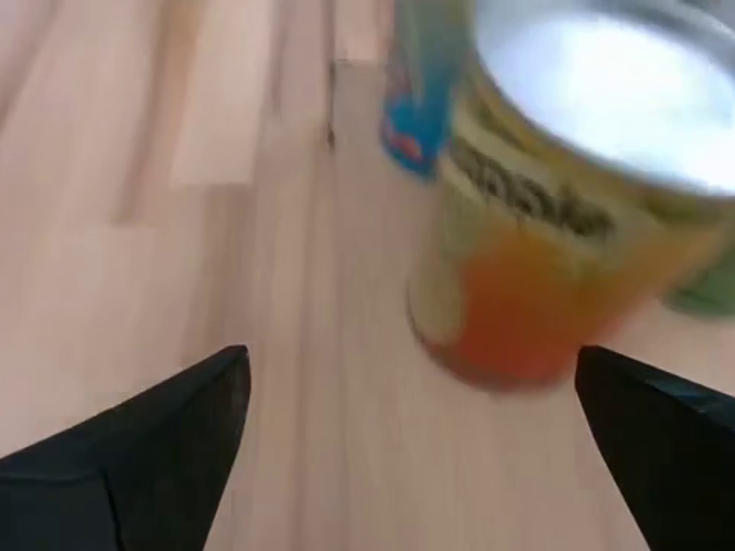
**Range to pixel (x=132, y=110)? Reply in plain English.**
The image puts pixel (x=132, y=110) at a depth of 281 mm.

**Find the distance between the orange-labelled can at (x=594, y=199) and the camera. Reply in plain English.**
In camera coordinates, the orange-labelled can at (x=594, y=199) has a depth of 92 mm.

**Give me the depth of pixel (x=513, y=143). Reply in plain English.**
The distance between the lens and pixel (x=513, y=143) is 95 mm.

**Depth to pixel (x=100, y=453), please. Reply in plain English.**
From where the picture was taken, pixel (x=100, y=453) is about 61 mm away.

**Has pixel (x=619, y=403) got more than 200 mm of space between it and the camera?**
No.

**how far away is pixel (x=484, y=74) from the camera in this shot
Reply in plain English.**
Looking through the camera, pixel (x=484, y=74) is about 97 mm away.

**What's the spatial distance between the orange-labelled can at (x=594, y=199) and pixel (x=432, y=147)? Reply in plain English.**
From the orange-labelled can at (x=594, y=199) to pixel (x=432, y=147) it is 103 mm.

